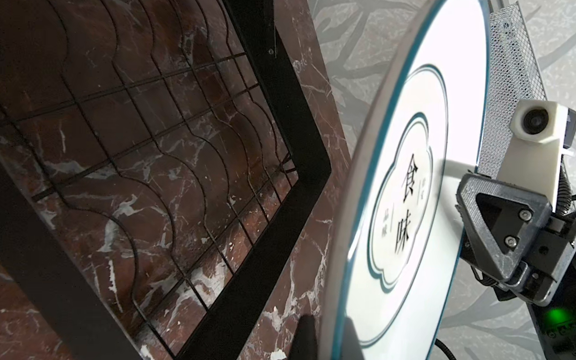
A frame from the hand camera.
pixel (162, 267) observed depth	257 millimeters.
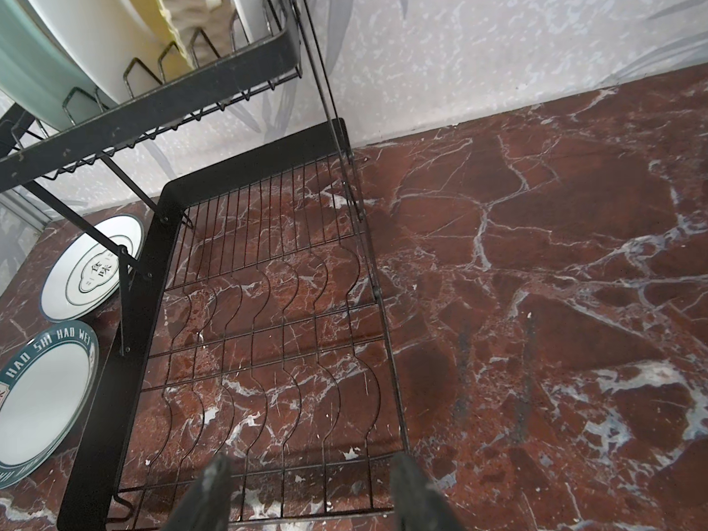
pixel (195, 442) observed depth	315 millimeters.
